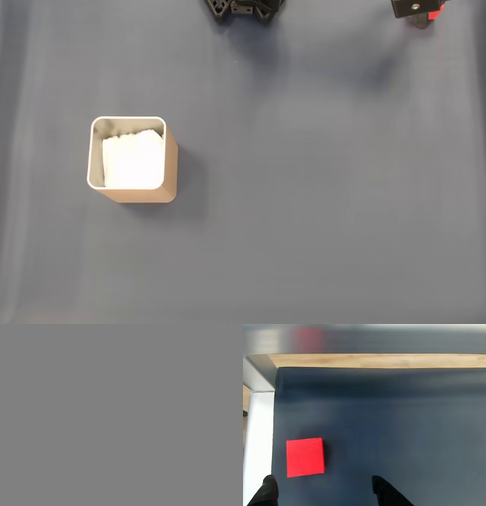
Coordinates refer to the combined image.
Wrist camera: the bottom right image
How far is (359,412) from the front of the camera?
0.725 feet

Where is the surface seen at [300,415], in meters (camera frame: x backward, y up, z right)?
(-0.211, 0.000, -0.066)

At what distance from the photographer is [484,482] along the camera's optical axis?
217 millimetres

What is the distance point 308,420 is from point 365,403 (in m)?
0.062

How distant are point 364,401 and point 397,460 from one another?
0.070 metres

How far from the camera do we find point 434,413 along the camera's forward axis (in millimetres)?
230

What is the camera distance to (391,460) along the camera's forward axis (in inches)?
8.40

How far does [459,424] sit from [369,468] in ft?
0.349

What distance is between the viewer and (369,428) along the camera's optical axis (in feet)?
0.717

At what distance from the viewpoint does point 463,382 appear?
0.793 ft

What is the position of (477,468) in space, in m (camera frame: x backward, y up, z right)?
(-0.220, -0.054, 0.113)

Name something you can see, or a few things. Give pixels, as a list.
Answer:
- silver rail [354, 324]
- red cube [305, 457]

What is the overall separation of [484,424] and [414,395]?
3.10 inches

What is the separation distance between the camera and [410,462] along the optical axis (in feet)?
0.704

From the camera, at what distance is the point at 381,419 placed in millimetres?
222
